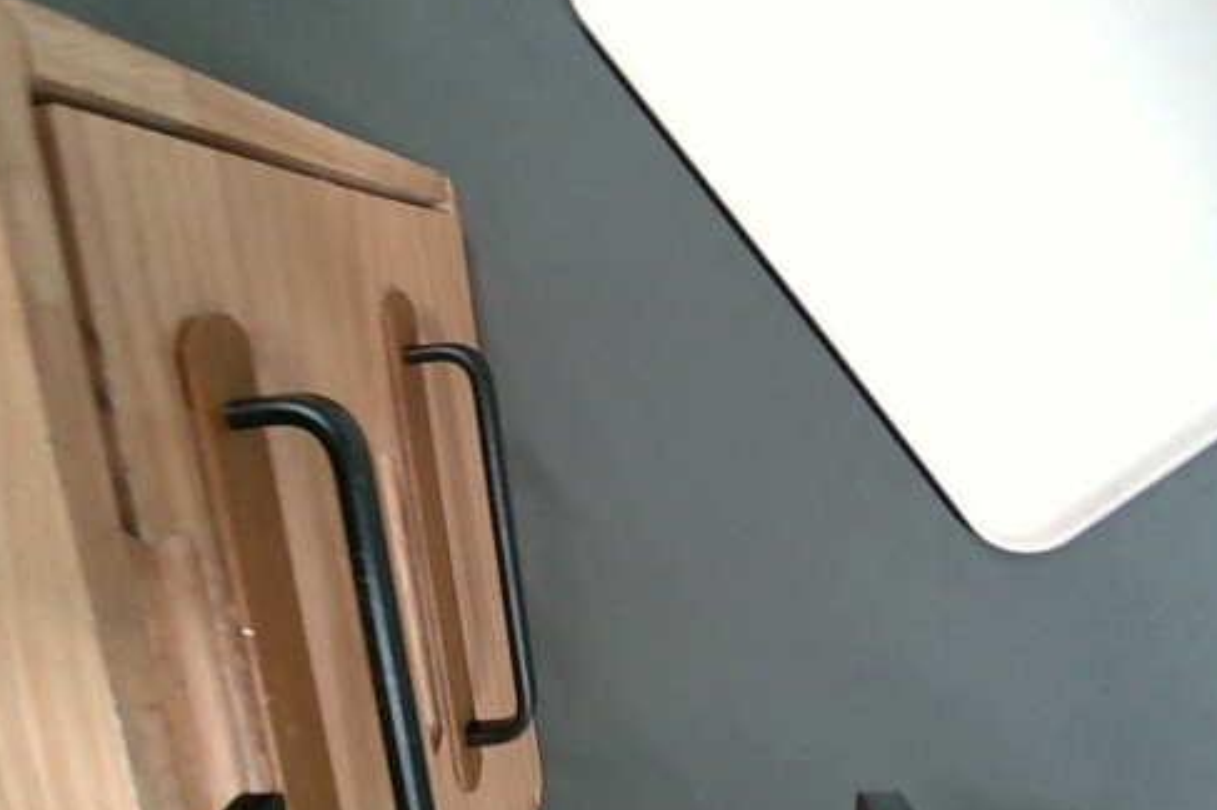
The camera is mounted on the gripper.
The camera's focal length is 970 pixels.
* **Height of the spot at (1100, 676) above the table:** 0.0 centimeters.
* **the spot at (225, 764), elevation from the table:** 30.9 centimeters.
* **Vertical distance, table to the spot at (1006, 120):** 0.0 centimeters.
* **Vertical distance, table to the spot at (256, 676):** 29.3 centimeters.
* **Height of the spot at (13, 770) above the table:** 34.0 centimeters.
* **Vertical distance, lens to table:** 50.3 centimeters.
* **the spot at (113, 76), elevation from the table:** 29.3 centimeters.
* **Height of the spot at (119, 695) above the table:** 33.8 centimeters.
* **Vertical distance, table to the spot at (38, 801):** 34.0 centimeters.
